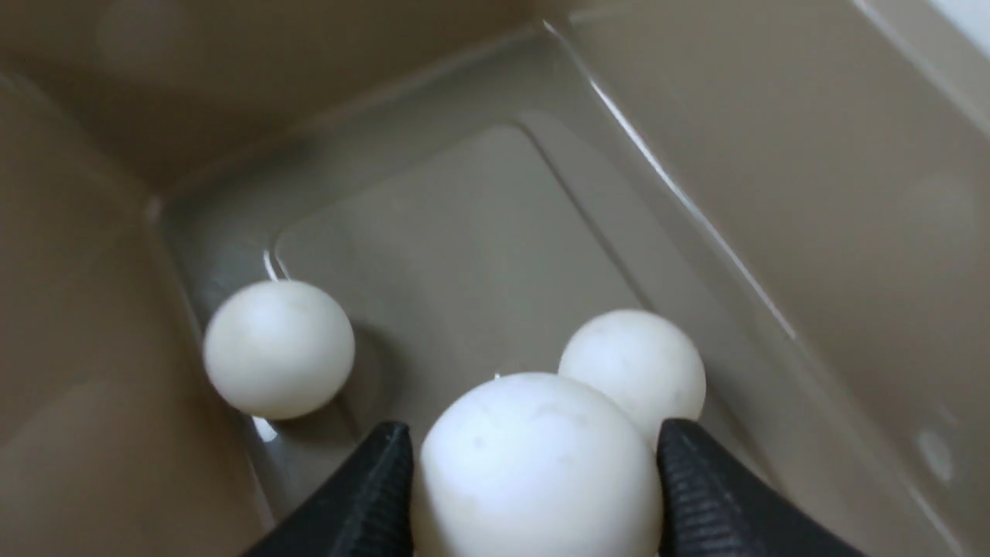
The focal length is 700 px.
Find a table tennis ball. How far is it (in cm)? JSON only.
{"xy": [280, 335], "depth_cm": 18.5}
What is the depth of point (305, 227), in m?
0.237
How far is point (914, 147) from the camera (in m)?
0.163
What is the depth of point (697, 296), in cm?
22.4
